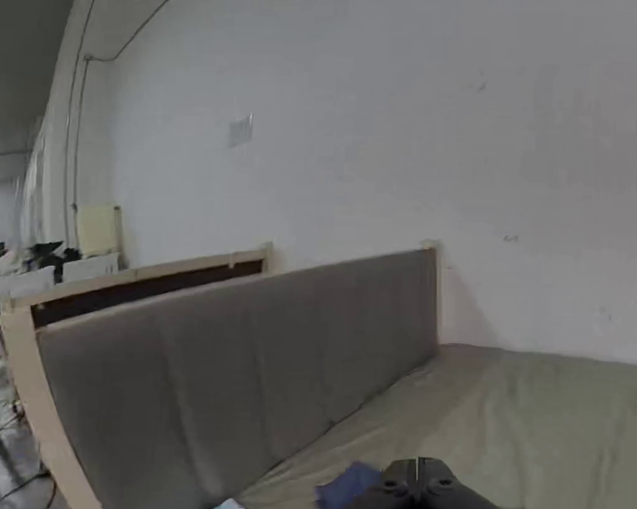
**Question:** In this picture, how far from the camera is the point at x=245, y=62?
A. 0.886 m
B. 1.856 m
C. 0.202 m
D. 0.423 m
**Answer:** B. 1.856 m

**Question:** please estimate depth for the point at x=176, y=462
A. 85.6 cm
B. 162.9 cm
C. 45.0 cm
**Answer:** C. 45.0 cm

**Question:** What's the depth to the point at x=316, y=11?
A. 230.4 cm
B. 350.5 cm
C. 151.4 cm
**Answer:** C. 151.4 cm

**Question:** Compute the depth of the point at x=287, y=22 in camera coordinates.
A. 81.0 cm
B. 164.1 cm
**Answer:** B. 164.1 cm

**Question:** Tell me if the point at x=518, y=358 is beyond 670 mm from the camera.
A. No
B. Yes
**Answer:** B. Yes

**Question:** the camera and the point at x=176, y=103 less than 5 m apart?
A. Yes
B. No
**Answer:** A. Yes

